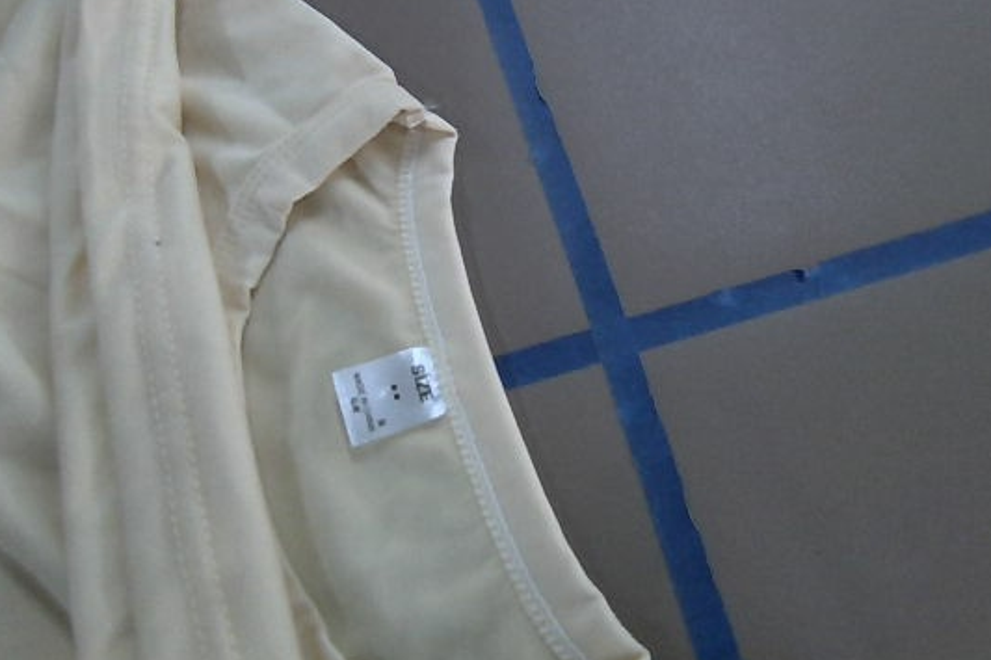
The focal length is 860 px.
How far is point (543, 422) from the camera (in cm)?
21.9
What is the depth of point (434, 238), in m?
0.237
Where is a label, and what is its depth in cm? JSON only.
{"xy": [391, 396], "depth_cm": 21.8}
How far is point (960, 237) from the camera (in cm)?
22.6
